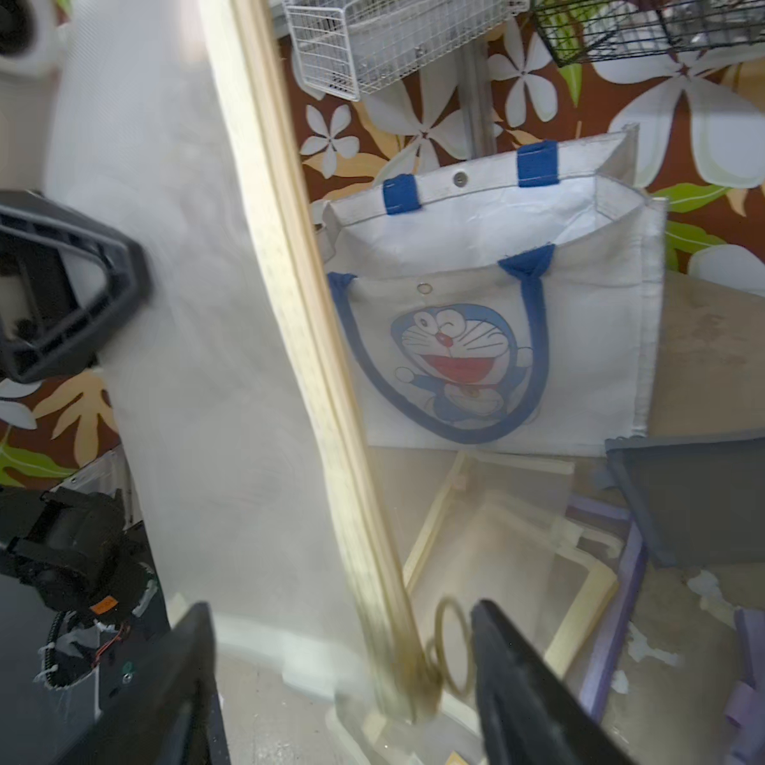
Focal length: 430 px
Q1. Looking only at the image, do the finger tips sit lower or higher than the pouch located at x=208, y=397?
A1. lower

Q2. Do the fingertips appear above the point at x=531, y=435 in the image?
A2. no

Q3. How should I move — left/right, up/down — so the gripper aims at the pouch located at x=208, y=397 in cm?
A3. left 4.4 cm; up 2.1 cm

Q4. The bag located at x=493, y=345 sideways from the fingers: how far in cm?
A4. right 13.0 cm

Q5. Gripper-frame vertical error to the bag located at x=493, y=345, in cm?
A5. down 5.2 cm

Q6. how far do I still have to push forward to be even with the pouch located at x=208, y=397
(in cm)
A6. 6.1 cm

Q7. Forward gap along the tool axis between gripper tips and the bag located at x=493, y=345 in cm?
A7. 28.5 cm

